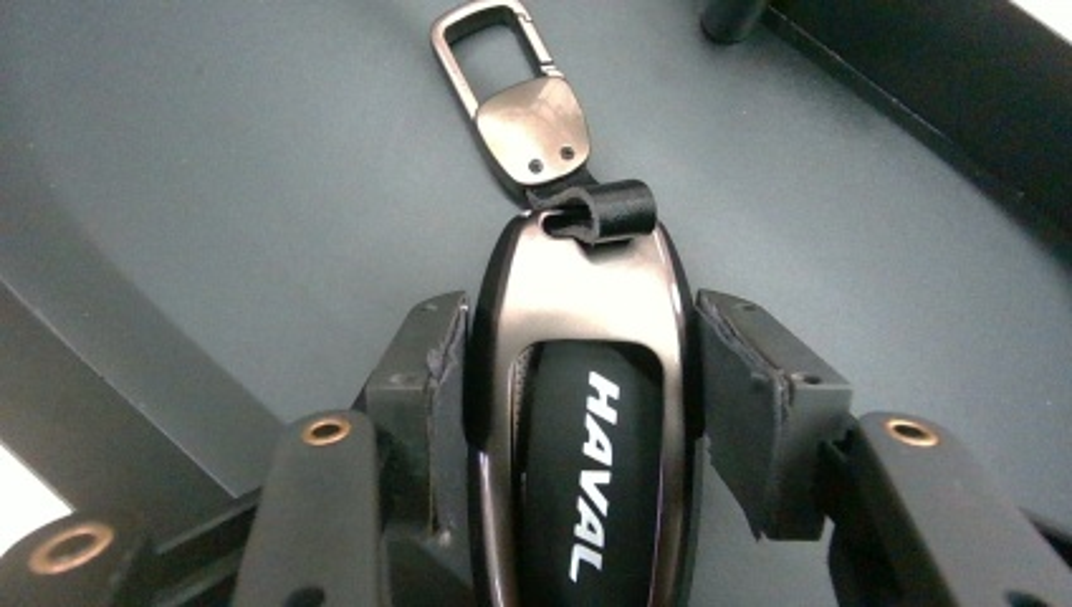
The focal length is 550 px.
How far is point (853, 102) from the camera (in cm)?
11.9
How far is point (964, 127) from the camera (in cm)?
11.3
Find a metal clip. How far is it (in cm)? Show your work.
Position in the image: (529, 117)
Endpoints: (469, 115), (555, 67)
Apparent span = √((555 - 469)² + (115 - 67)²) = 98 px
Physical span ≈ 2.1 cm
Depth = focal length · physical span / apparent span = 550 · 2.1 / 98 = 11.8 cm
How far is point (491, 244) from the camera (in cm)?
11.6
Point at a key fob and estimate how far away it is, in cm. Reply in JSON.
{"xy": [577, 390], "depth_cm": 8.5}
